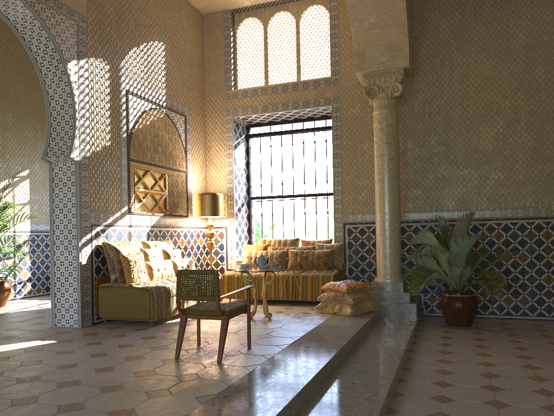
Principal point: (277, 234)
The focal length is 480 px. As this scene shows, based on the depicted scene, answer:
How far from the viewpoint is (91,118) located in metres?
9.30

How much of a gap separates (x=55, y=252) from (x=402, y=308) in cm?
721

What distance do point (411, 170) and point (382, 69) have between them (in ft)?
8.17

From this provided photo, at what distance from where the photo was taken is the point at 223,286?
12.0 metres

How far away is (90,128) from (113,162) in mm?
870

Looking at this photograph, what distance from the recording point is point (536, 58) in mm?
10739

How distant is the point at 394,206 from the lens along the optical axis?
36.0ft

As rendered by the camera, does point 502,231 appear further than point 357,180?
No

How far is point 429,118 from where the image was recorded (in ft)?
37.8

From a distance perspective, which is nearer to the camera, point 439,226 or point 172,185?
point 439,226

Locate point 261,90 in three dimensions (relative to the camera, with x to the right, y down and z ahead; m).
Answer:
(-0.42, -3.92, 13.02)

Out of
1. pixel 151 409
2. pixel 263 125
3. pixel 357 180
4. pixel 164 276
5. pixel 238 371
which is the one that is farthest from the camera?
pixel 263 125

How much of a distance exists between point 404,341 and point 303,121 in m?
7.62

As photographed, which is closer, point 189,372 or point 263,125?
point 189,372

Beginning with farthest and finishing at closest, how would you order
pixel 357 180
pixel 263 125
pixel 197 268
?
pixel 263 125, pixel 197 268, pixel 357 180

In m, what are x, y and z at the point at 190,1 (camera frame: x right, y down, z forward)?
(-2.33, -6.25, 12.84)

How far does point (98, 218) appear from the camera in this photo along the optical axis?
9411 mm

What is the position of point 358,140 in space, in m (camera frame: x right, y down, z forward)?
(2.07, -2.39, 12.12)

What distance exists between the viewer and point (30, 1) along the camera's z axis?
7.98m

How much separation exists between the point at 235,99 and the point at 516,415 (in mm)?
10582

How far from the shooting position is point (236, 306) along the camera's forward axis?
6.76m

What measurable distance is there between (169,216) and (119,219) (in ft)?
6.16

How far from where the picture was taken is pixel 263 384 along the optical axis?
5.27m
